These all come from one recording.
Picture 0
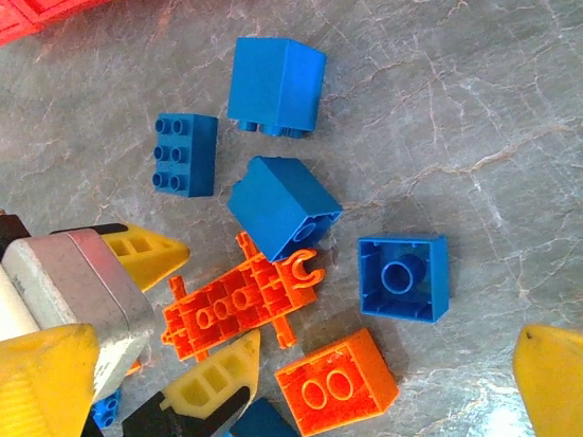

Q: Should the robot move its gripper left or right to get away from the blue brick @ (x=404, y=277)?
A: left
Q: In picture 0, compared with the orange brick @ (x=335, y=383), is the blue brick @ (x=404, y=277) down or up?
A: up
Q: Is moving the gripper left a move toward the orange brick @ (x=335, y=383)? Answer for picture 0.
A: no
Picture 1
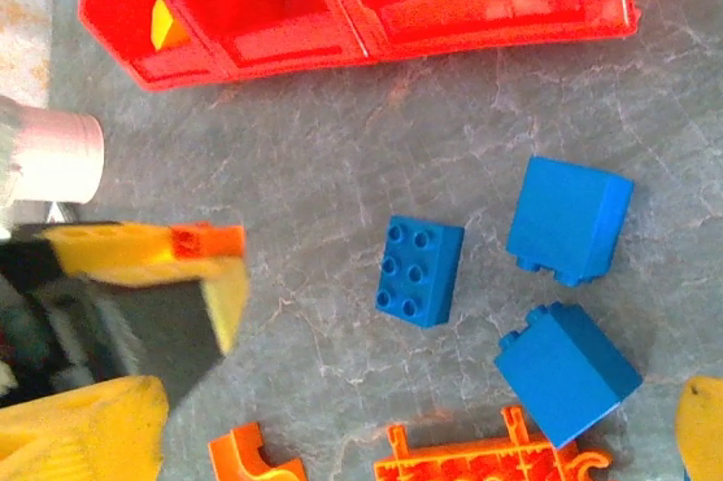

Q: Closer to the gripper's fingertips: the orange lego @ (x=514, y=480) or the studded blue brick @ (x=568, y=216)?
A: the studded blue brick
